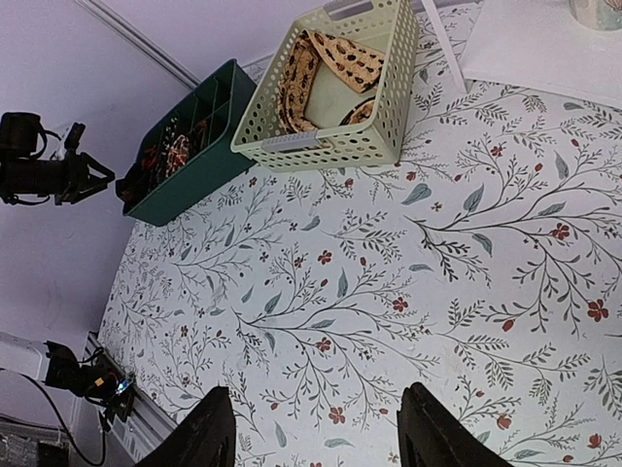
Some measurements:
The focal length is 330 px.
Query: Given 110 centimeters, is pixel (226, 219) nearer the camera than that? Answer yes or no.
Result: Yes
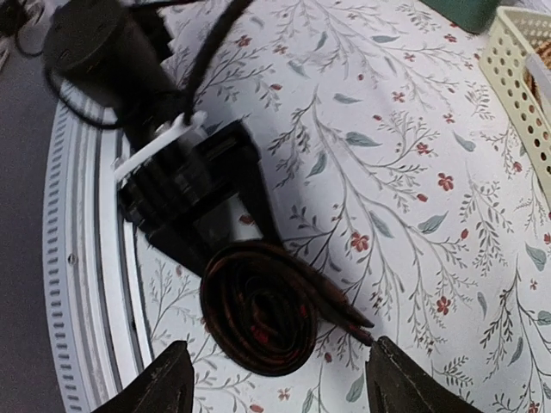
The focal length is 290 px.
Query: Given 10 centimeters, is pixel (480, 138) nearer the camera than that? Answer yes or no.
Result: No
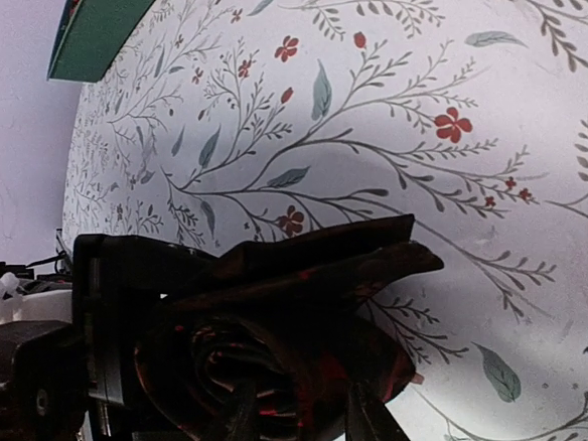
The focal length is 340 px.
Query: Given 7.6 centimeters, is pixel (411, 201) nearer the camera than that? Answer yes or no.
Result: No
